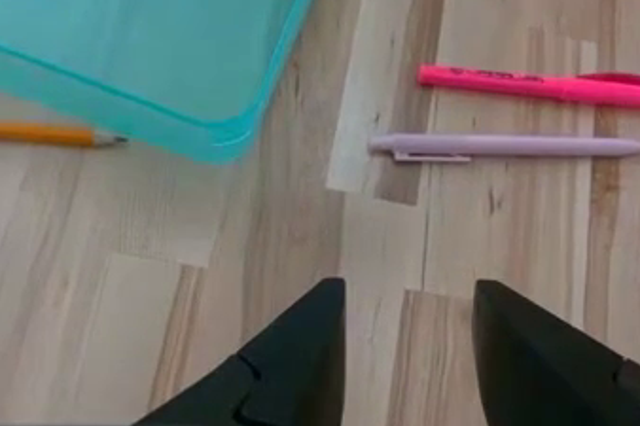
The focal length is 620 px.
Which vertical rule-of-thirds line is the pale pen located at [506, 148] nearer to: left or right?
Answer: Right
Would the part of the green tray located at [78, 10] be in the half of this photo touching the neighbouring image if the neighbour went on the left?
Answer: Yes
